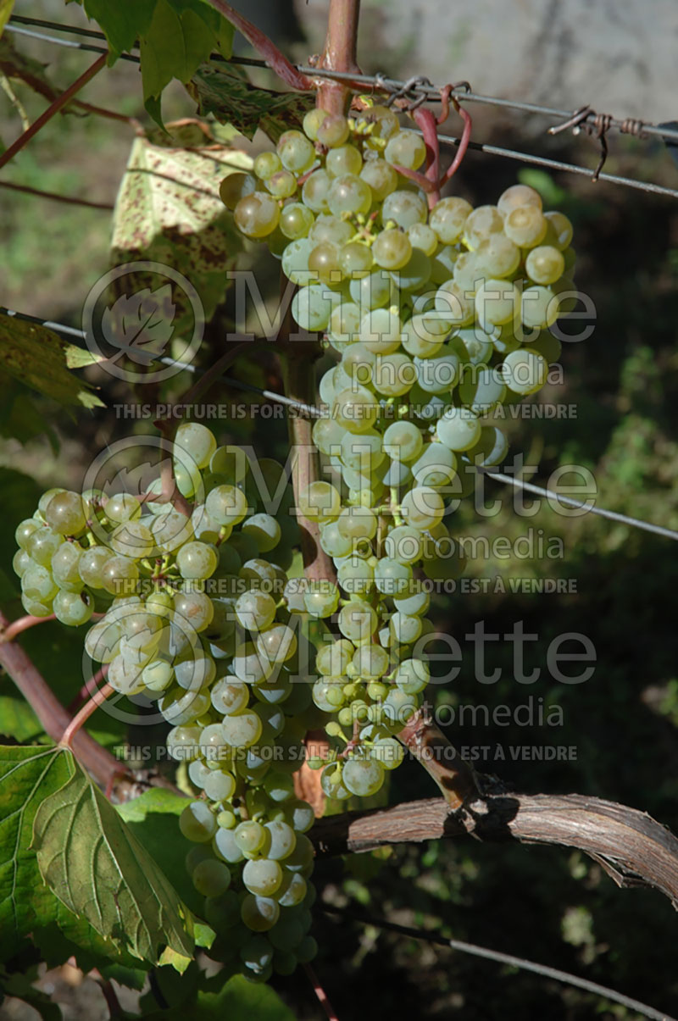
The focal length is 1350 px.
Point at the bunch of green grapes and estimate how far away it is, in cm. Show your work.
Location: (395, 388)
Endpoints: (375, 791), (405, 128)
Span in the image = sqrt((405 - 375)^2 + (791 - 128)^2) = 664 px
Real span ≈ 21.2 cm
Distance = focal length * real span / span in the image = 1350 * 21.2 / 664 = 43.1 cm
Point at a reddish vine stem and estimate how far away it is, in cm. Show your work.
Location: (85, 713)
Endpoints: (60, 745), (109, 684)
Span in the image = sqrt((109 - 60)^2 + (745 - 684)^2) = 78 px
Real span ≈ 2.8 cm
Distance = focal length * real span / span in the image = 1350 * 2.8 / 78 = 48.5 cm
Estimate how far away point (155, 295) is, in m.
0.64
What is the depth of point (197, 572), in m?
0.45
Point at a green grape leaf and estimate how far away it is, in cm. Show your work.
Location: (106, 871)
Endpoints: (49, 796), (184, 955)
Span in the image = sqrt((184 - 49)^2 + (955 - 796)^2) = 209 px
Real span ≈ 7.1 cm
Distance = focal length * real span / span in the image = 1350 * 7.1 / 209 = 45.9 cm
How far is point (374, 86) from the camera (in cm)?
43.1
